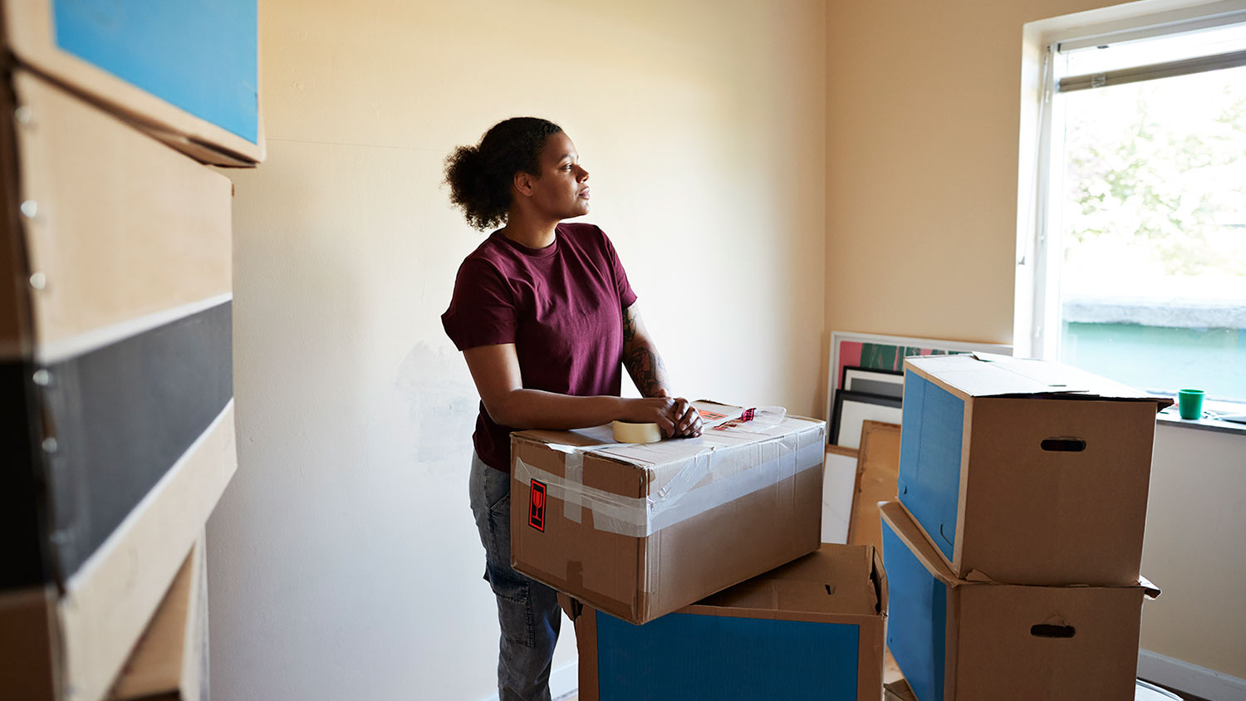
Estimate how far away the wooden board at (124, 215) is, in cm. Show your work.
Edge pixels: (45, 82), (45, 359)
Physical span ≈ 19.3 cm
Span in the image = 359 - 82 = 277 px
Focal length ≈ 780 px
Distance = focal length × physical span / span in the image = 780 × 19.3 / 277 = 54.3 cm
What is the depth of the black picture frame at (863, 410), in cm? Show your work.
Edge pixels: (830, 419), (901, 419)
Physical span ≈ 28.6 cm
Span in the image = 901 - 830 = 71 px
Distance = focal length × physical span / span in the image = 780 × 28.6 / 71 = 314.2 cm
